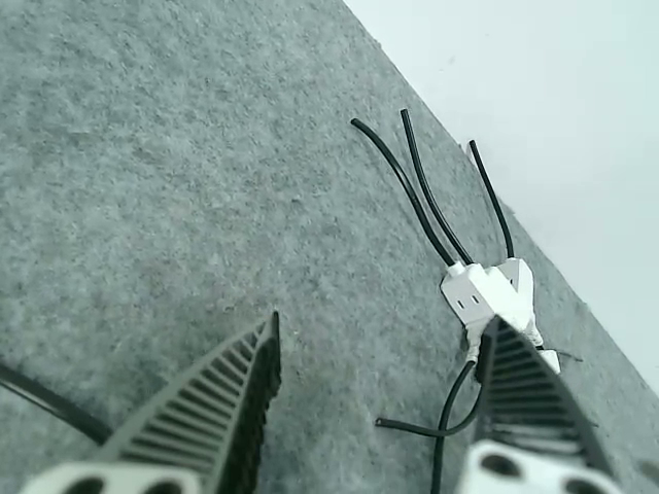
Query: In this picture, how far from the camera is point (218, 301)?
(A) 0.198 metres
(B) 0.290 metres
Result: A
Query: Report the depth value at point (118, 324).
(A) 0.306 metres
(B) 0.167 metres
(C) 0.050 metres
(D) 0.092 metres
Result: B
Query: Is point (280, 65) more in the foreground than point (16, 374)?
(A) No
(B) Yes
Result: A
